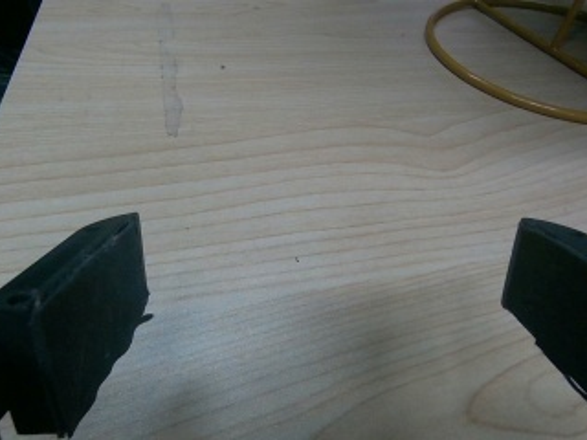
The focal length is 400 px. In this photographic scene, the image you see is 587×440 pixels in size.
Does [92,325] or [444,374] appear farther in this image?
[444,374]

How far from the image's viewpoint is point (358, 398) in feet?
0.379

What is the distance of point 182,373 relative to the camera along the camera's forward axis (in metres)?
0.117

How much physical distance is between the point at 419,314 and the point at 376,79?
156 millimetres

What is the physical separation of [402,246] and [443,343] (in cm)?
4.0

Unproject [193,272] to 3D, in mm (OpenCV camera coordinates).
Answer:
(-36, 19, 141)

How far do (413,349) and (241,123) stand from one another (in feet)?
0.438

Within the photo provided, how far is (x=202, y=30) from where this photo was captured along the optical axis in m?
0.268

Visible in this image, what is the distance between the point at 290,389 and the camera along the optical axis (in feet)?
0.381

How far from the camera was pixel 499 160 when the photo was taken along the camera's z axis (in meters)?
0.195

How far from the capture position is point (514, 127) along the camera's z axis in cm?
21.5

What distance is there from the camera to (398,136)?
7.98 inches

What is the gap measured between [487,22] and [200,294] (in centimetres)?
29.6

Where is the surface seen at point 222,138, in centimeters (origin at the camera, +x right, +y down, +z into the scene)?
(-3.4, -3.9, 19.2)

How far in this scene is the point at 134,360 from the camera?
0.390ft

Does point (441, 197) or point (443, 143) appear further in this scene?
point (443, 143)

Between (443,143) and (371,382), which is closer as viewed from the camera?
(371,382)

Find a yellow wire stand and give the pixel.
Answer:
[543, 68]
